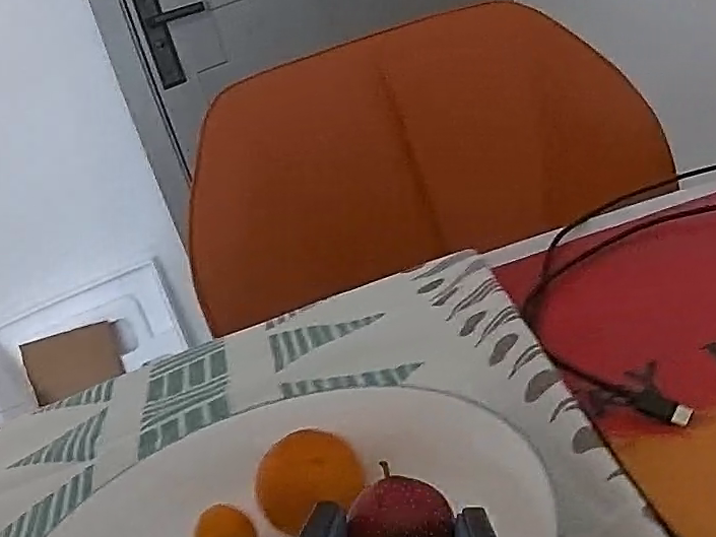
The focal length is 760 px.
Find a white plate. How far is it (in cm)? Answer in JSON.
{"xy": [448, 442], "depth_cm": 26.5}
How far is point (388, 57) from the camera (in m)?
0.75
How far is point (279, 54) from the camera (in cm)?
153.2
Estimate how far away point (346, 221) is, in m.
0.72
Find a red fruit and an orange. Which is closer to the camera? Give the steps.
Red fruit: pixel (397, 520), depth ≈ 12.7 cm
Orange: pixel (308, 469), depth ≈ 26.5 cm
Compare the depths: 12.7 < 26.5
Answer: red fruit
